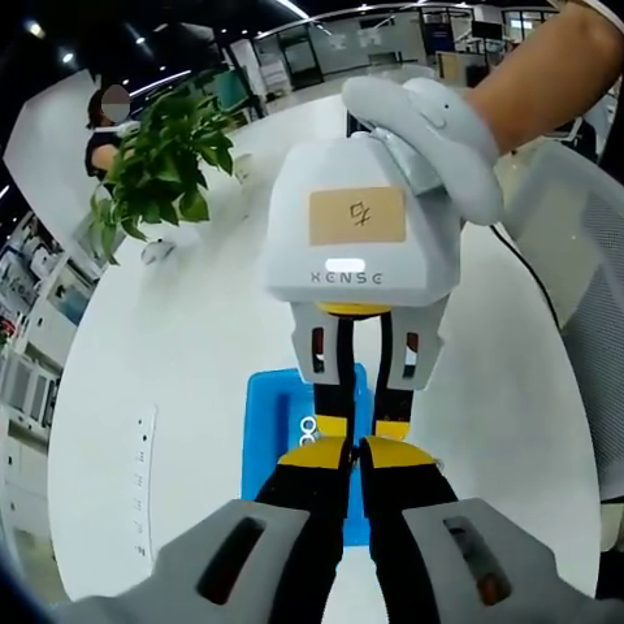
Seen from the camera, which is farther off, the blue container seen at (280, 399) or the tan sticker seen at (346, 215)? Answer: The blue container.
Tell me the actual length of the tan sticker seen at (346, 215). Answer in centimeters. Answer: 2.5 cm.
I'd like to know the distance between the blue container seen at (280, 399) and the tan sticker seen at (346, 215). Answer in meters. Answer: 0.273 m.
